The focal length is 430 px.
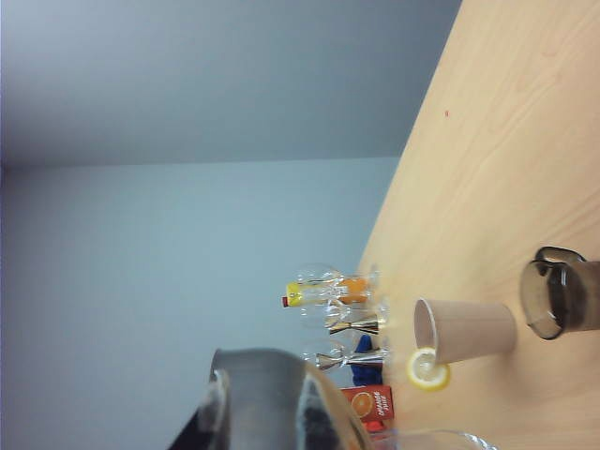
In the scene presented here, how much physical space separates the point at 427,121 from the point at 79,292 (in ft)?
6.785

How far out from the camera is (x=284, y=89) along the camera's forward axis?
2.078 meters

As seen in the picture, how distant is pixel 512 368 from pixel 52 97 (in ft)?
7.328

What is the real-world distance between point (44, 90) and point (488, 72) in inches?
82.42

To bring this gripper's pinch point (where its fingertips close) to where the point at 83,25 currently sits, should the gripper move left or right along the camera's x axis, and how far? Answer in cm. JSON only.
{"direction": "left", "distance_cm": 87.0}

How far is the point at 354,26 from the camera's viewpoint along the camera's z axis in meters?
1.796

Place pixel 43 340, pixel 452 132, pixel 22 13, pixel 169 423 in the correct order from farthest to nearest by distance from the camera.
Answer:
1. pixel 43 340
2. pixel 169 423
3. pixel 22 13
4. pixel 452 132

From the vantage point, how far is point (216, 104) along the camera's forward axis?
2132 millimetres

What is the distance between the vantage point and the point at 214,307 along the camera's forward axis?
2.162 m

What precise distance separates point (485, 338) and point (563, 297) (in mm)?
162

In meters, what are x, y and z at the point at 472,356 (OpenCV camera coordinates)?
(0.179, 0.142, 0.459)

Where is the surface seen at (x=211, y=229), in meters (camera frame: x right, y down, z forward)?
(-0.522, 0.031, 2.367)

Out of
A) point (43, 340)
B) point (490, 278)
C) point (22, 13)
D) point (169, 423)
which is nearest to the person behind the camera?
point (490, 278)

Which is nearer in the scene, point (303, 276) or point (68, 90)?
point (303, 276)

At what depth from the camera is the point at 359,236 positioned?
2402 millimetres

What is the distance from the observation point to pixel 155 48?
1.815 m

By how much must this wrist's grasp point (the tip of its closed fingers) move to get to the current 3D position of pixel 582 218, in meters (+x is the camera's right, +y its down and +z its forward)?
(0.239, -0.041, 0.260)

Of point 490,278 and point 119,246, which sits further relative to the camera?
point 119,246

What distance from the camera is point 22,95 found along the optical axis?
1.994 metres

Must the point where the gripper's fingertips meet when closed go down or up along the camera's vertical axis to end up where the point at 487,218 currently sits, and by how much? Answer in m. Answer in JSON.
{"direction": "up", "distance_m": 0.043}

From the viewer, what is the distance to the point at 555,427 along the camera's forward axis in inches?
15.77

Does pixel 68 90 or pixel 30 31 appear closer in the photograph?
pixel 30 31

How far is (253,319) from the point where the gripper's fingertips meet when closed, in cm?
210.9

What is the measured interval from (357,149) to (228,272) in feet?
3.493

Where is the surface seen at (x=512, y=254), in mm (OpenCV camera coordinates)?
(225, 34, 466)

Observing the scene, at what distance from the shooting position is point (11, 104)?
2.048 m

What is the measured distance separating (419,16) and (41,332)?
2259mm
